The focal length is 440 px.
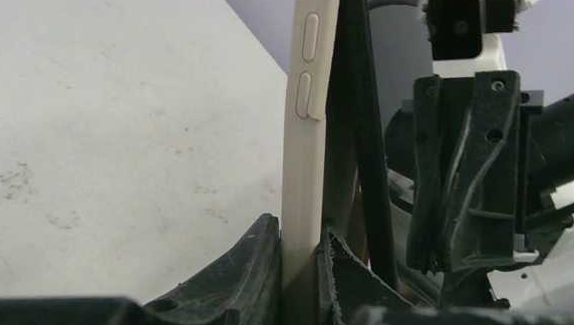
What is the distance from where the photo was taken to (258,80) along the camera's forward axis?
707 mm

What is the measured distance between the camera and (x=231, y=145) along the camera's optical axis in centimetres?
56.3

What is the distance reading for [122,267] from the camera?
0.371 metres

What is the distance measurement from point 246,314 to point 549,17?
2.438 feet

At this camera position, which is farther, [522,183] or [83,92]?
[83,92]

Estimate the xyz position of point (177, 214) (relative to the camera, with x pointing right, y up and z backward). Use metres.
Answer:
(-0.109, -0.052, -0.442)

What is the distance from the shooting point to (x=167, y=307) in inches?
2.87

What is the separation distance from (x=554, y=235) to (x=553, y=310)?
170mm

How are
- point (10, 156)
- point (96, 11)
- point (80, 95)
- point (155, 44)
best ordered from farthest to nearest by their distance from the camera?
point (155, 44) → point (96, 11) → point (80, 95) → point (10, 156)

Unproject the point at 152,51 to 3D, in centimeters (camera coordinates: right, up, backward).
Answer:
(-17.1, 14.1, -56.9)

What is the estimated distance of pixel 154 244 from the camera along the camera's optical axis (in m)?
0.405

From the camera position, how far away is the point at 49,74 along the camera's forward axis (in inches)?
17.33

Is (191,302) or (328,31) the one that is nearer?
(191,302)

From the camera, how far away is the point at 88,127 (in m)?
0.433

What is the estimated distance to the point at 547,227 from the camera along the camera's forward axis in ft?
1.053

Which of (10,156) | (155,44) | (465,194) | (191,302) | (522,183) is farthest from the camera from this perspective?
(155,44)

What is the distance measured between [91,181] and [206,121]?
0.187m

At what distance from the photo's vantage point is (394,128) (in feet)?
0.839

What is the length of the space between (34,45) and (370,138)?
0.417 meters

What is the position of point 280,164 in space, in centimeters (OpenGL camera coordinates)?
(-0.8, -0.2, -61.5)

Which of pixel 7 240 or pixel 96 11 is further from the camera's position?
pixel 96 11

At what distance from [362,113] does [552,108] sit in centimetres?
20.4

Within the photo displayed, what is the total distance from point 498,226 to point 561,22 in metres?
0.585
